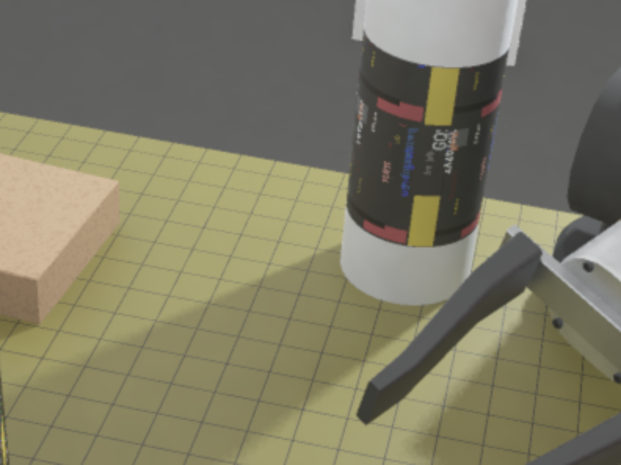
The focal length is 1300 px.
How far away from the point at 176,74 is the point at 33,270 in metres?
2.138

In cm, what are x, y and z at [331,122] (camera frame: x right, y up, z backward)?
(4.3, 22.4, -266.5)

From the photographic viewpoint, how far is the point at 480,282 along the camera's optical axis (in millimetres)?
506

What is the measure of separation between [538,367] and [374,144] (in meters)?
0.148

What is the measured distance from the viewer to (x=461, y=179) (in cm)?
68.7

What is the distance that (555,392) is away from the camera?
0.677m

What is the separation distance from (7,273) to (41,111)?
199.4cm

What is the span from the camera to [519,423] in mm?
655

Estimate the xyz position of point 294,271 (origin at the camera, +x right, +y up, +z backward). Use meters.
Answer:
(-0.009, -0.022, -0.747)

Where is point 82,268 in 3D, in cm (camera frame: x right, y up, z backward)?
(-12.7, -2.0, -73.3)

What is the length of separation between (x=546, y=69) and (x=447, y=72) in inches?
92.30

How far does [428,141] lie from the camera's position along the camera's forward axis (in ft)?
2.190

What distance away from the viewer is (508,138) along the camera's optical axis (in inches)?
104.85

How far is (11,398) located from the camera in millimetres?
647

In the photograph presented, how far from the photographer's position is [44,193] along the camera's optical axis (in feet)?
2.431

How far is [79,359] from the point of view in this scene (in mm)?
674
